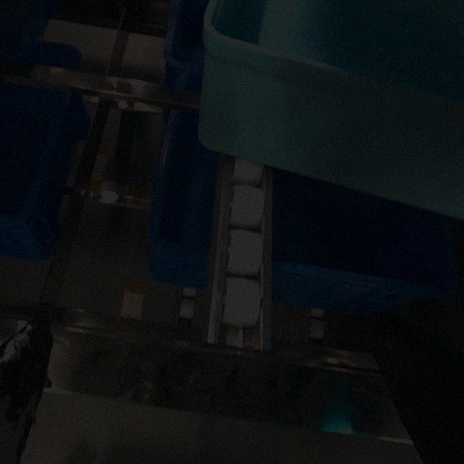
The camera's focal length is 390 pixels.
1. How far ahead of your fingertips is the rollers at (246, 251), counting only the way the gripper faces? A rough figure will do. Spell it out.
Fifteen centimetres
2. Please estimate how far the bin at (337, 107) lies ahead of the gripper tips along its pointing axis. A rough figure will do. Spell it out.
Fifteen centimetres
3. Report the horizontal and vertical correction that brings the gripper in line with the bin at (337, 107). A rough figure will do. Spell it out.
Right: eight centimetres, up: two centimetres
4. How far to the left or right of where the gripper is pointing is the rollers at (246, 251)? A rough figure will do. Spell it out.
Right: four centimetres
